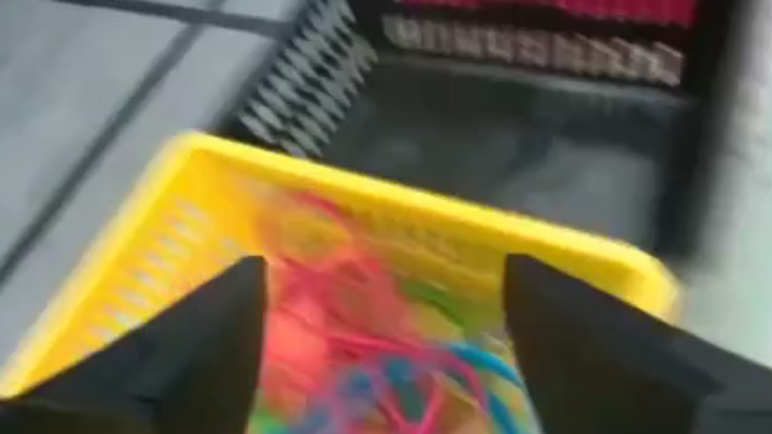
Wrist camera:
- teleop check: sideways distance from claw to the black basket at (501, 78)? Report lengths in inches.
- right by 2.3 inches
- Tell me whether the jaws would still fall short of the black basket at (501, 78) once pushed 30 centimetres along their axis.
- no
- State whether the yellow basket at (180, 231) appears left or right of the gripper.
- left
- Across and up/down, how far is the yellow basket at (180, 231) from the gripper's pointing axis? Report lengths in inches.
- left by 2.6 inches and down by 1.2 inches
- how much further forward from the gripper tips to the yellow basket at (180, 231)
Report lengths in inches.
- roughly 3.4 inches
